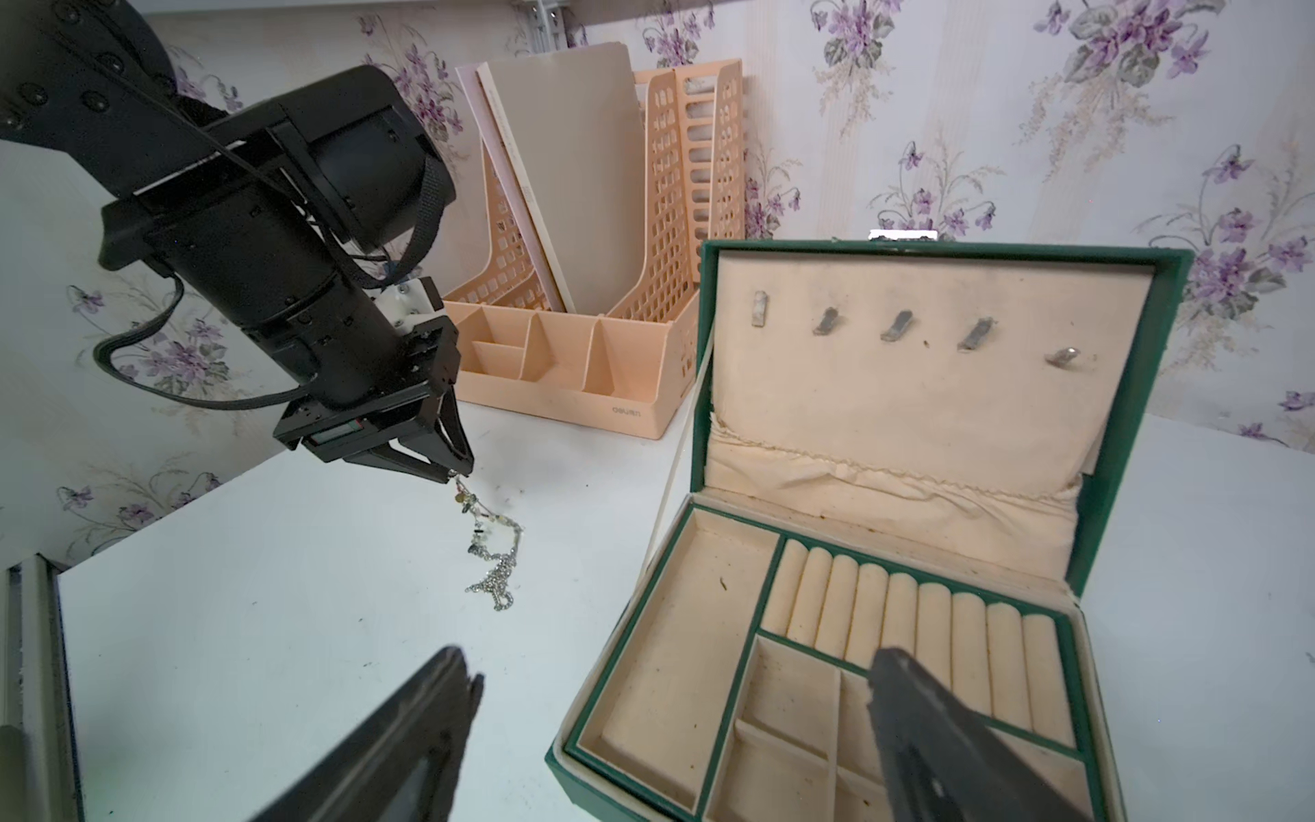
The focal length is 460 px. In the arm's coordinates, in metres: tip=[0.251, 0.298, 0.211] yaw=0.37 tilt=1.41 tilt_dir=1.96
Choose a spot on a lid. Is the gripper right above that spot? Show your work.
Lid: pixel (933, 432)
Where the gripper would land: below the image
Gap right in the image ≈ 0.150 m
Gap up in the image ≈ 0.170 m
Image right, in the arm's axes = (cos(yaw), sin(yaw)) = (cos(0.37), sin(0.37)) = (0.932, 0.362)
Image up, in the arm's axes = (-sin(yaw), cos(yaw)) = (-0.362, 0.932)
Move = gap right · image right + gap up · image up = 0.150 · (0.932, 0.362) + 0.170 · (-0.362, 0.932) = (0.078, 0.213) m
New position = tip + move = (0.251, 0.298) + (0.078, 0.213) = (0.329, 0.511) m
Length of the move = √(0.078² + 0.213²) = 0.227 m
Lined up (within 0.02 m)? 0.227 ≥ 0.02, so no
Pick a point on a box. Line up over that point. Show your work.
Box: pixel (897, 506)
Where the gripper would land: below the image
Gap right in the image ≈ 0.130 m
Gap up in the image ≈ 0.156 m
Image right, in the arm's axes = (cos(yaw), sin(yaw)) = (cos(0.37), sin(0.37)) = (0.932, 0.362)
Image up, in the arm's axes = (-sin(yaw), cos(yaw)) = (-0.362, 0.932)
Move = gap right · image right + gap up · image up = 0.130 · (0.932, 0.362) + 0.156 · (-0.362, 0.932) = (0.065, 0.192) m
New position = tip + move = (0.251, 0.298) + (0.065, 0.192) = (0.316, 0.490) m
Length of the move = √(0.065² + 0.192²) = 0.203 m
Lined up already (within 0.02 m)? 0.203 ≥ 0.02, so no
